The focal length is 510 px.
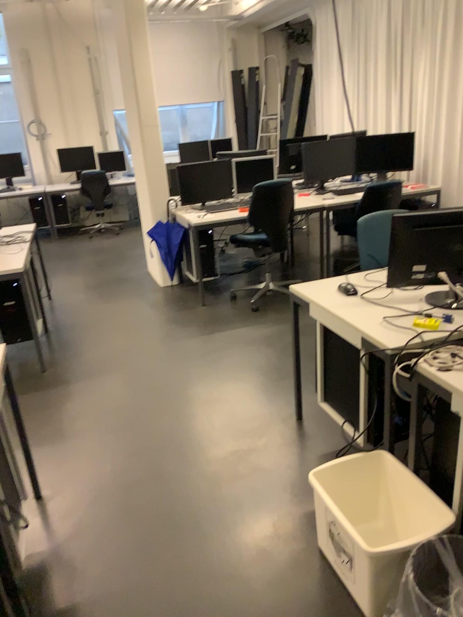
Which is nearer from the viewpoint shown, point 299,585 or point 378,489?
point 299,585

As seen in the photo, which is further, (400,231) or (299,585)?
(400,231)

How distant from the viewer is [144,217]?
4949mm

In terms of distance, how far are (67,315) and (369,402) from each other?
3033mm

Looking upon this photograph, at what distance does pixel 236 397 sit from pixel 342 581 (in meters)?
1.35

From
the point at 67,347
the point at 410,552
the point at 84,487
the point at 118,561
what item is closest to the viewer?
the point at 410,552

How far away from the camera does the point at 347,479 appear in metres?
1.88

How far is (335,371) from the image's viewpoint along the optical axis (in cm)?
225

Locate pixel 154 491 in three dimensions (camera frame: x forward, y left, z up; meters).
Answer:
(2.21, 0.33, -0.82)

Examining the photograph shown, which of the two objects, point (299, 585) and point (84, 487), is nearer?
point (299, 585)

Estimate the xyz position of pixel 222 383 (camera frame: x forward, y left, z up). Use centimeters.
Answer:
(308, 5, -49)

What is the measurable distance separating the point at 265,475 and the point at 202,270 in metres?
2.52

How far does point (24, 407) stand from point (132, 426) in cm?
78

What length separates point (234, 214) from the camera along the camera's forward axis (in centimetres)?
441

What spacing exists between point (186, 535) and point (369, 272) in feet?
4.79

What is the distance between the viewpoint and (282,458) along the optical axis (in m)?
2.38

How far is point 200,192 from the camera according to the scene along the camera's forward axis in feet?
15.8

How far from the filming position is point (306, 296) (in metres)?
2.25

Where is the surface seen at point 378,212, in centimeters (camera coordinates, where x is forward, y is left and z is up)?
(287, -83, 50)

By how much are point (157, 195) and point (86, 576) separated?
12.1 feet

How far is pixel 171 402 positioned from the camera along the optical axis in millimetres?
2908

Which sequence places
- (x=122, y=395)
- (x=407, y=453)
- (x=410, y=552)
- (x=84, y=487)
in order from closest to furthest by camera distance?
(x=410, y=552) → (x=407, y=453) → (x=84, y=487) → (x=122, y=395)

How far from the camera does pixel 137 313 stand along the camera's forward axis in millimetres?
4305
